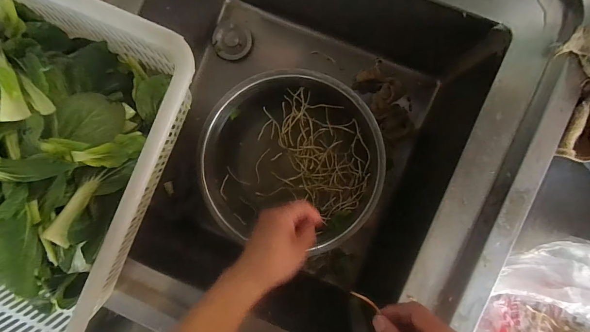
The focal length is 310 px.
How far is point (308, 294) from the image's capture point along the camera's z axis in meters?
0.664

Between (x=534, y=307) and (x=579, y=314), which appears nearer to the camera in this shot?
(x=579, y=314)

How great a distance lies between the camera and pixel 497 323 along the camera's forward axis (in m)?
0.463

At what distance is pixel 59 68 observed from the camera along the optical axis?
1.181 feet

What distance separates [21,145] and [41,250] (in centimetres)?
11.6

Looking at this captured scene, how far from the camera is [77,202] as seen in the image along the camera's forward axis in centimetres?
33.9

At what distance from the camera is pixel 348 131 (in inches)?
23.29

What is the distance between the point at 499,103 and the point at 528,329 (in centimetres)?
35.9

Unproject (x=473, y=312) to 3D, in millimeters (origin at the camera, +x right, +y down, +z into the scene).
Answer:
(232, 190, 404)

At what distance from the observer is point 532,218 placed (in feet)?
1.586

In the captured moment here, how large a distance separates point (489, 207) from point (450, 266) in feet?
0.306

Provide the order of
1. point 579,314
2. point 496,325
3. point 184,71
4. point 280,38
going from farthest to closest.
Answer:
point 280,38 > point 496,325 > point 579,314 > point 184,71

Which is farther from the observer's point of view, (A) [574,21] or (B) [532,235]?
(B) [532,235]

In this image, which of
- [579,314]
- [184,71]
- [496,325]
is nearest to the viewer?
[184,71]

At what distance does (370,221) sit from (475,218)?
267 mm

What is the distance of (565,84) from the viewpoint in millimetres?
404

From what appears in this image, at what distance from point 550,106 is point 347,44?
397 millimetres

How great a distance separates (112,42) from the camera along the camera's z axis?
1.284 feet

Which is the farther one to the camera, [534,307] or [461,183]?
[534,307]

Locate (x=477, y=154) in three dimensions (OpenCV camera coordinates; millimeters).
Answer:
(246, -15, 420)

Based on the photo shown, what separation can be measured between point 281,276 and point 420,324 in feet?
0.505

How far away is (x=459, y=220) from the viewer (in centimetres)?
41.7

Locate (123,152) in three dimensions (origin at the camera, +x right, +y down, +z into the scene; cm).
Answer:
(-19.8, -1.5, 36.0)
